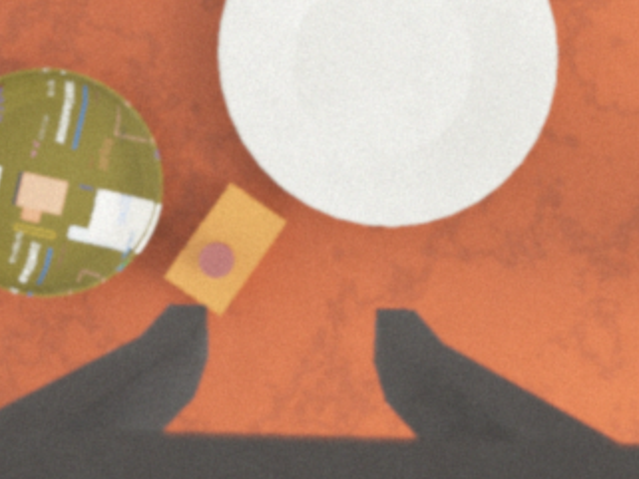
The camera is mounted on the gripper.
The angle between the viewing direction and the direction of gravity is 9 degrees.
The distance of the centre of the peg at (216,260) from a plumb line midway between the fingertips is 31 mm.
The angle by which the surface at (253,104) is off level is 30 degrees.
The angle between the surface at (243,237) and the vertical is 90 degrees.
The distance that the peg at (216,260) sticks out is 8 mm.
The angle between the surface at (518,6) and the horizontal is 30 degrees.
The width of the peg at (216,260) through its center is 20 mm.
